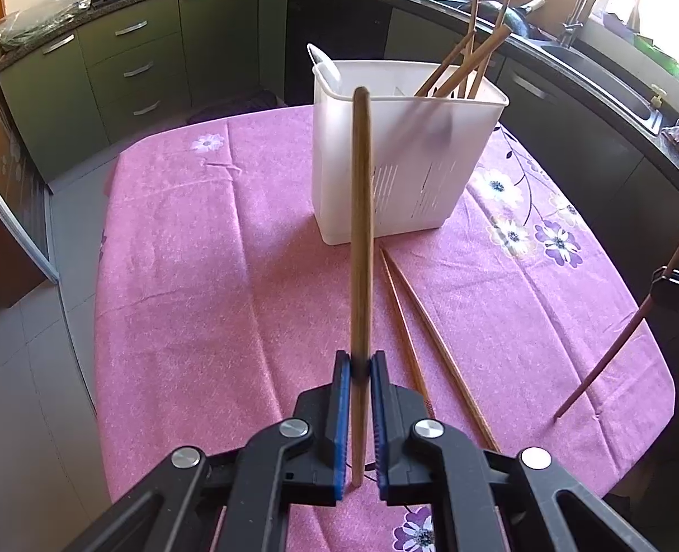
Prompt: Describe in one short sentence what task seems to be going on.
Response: The gripper seems to be picking up sticks from the table to put them in the white container.

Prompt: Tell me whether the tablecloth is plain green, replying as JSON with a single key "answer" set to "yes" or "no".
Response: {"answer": "no"}

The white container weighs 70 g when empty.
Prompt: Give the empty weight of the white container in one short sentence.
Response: The white container weighs 70 g when empty.

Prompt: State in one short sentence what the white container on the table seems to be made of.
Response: The white container seems to be made of plastic.

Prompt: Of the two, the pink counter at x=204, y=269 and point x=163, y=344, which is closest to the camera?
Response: point x=163, y=344

